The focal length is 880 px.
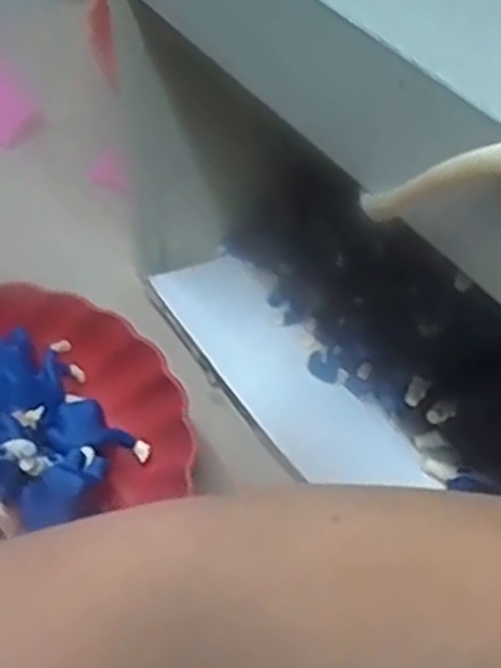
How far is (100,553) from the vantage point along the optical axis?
264mm

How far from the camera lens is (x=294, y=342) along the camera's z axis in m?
0.526

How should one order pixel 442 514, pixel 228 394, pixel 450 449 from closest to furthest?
pixel 442 514, pixel 450 449, pixel 228 394

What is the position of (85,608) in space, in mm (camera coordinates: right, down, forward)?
(-44, 74, 246)

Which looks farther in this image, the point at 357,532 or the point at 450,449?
the point at 450,449

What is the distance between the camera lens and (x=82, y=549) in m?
0.265

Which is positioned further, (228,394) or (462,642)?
(228,394)

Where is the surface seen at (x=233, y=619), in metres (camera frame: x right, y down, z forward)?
(-0.005, 0.082, 0.261)

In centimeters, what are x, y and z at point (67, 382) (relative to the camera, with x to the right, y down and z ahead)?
(-10.5, 2.7, 51.1)

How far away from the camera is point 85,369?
511mm

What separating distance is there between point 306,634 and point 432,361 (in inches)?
9.29

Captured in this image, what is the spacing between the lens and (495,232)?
0.257 metres

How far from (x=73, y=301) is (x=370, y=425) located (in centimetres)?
18.1

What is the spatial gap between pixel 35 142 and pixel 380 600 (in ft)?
1.605

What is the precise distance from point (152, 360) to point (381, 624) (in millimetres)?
240

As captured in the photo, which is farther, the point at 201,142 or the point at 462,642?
the point at 201,142

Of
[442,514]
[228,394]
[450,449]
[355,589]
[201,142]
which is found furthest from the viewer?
[201,142]

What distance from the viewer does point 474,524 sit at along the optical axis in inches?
12.05

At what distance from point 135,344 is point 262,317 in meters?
0.085

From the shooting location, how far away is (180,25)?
405mm

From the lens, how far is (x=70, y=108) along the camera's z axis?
0.651 m

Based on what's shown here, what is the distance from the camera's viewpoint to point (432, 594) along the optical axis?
28.5 cm

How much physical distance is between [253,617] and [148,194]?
1.329 ft
